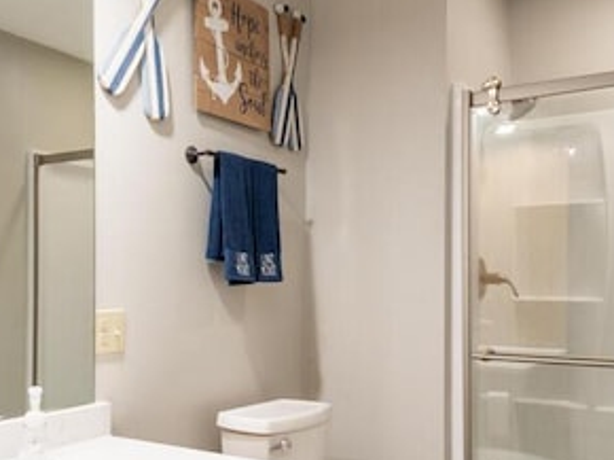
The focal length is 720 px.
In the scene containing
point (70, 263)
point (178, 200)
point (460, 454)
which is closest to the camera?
point (70, 263)

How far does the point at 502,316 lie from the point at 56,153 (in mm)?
1669

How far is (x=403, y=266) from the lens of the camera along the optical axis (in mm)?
2677

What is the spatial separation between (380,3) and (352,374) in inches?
54.2

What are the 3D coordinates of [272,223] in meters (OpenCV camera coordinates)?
(-0.12, -0.02, 2.41)

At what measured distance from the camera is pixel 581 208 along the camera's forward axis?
2660 millimetres

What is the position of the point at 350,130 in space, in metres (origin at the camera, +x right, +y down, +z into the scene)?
(0.15, -0.37, 2.82)

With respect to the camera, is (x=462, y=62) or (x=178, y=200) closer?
(x=178, y=200)

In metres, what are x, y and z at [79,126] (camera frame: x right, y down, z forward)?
(-0.59, -0.27, 1.85)

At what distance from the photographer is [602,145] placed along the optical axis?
8.65 ft

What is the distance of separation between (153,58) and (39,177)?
0.51 meters

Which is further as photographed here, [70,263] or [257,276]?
[257,276]

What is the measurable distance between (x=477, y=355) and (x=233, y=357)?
34.2 inches

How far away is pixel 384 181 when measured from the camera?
9.01 ft

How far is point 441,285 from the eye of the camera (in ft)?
8.57

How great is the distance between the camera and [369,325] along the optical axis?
2722 mm

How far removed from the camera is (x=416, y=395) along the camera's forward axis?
8.55 feet

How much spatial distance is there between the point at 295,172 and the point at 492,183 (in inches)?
28.1

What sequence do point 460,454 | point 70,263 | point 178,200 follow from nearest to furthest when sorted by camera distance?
point 70,263
point 178,200
point 460,454

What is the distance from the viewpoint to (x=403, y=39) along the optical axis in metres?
2.74

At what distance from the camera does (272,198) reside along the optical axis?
7.97 ft

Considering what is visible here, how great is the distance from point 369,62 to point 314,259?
2.50ft
